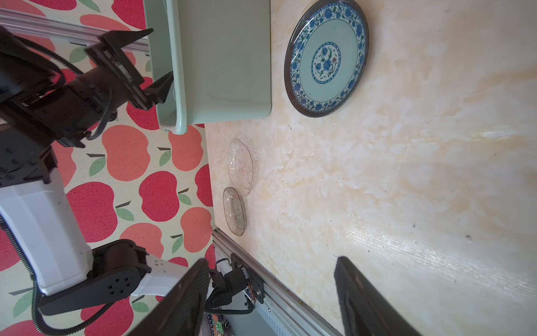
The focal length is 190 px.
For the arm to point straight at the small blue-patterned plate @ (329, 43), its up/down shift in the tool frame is 10.6 centimetres up.
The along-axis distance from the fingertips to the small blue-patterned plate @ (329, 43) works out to 26.0 centimetres.
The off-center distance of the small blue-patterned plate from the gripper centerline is 8.9 centimetres to the right.
